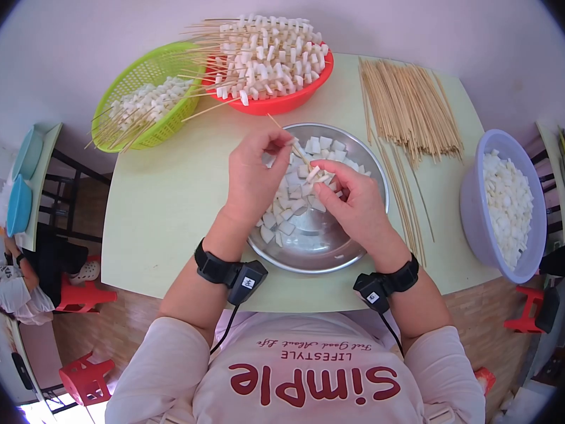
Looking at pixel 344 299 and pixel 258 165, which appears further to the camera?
pixel 344 299

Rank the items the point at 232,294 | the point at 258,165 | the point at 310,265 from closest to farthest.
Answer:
the point at 258,165 → the point at 232,294 → the point at 310,265

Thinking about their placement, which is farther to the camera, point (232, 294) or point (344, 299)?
point (344, 299)

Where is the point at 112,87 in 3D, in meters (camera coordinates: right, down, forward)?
(-0.420, -0.304, 0.342)

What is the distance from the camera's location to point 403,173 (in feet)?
1.177

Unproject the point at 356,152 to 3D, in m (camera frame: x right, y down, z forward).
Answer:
(0.133, -0.105, 0.359)

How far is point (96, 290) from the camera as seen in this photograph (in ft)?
2.775

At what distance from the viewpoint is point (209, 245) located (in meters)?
0.274

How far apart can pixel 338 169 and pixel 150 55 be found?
1.641 ft

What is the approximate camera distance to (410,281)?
0.247 meters

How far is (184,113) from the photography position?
0.368m

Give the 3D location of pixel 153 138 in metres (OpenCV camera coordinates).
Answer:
(-0.255, -0.144, 0.355)

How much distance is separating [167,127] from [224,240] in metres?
0.263

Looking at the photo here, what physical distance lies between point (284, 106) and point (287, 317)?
394 millimetres

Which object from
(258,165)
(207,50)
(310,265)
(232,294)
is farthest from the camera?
(207,50)

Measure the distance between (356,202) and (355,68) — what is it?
391 millimetres

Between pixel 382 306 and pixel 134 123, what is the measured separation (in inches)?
21.61

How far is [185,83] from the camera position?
0.374 metres

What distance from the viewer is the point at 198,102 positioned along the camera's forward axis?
41.2 centimetres

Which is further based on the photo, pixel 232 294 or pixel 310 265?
pixel 310 265

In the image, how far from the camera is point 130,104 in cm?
32.2

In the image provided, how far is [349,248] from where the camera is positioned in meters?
0.330

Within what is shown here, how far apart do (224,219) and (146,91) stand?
15.28 inches
